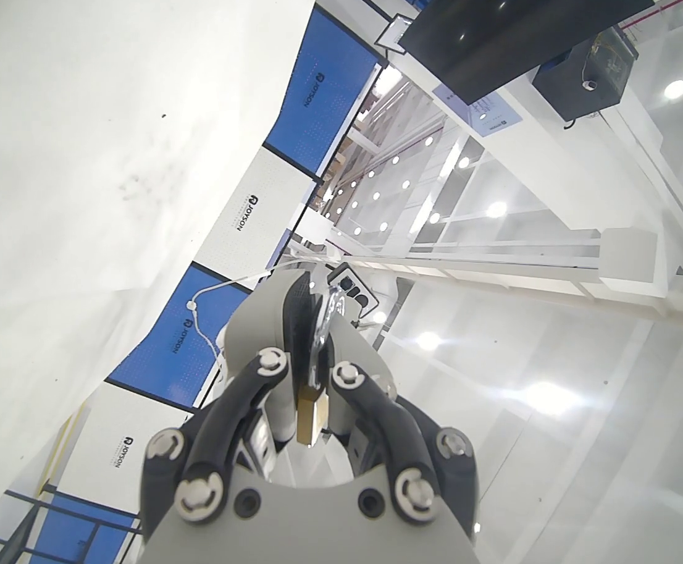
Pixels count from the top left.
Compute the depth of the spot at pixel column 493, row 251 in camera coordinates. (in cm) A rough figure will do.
Around 723 centimeters.
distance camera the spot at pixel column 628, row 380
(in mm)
Around 4339 millimeters.
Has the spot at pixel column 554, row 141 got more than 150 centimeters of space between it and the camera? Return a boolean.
True
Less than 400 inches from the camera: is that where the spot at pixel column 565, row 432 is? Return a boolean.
True
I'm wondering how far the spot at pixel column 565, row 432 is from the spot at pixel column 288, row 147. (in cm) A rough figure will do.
Around 584 centimeters.
